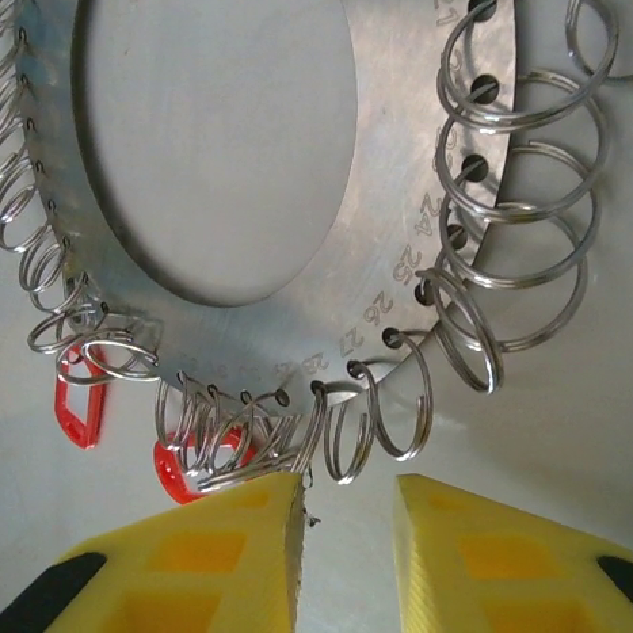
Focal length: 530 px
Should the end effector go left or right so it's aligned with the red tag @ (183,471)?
left

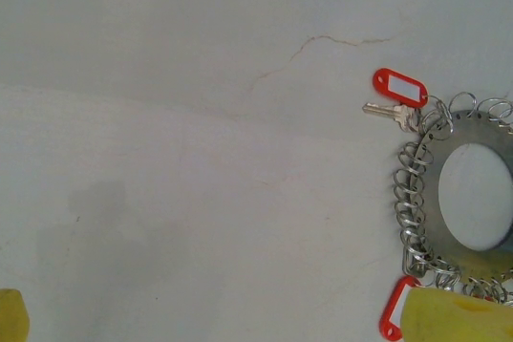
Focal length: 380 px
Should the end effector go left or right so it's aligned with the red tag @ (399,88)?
right

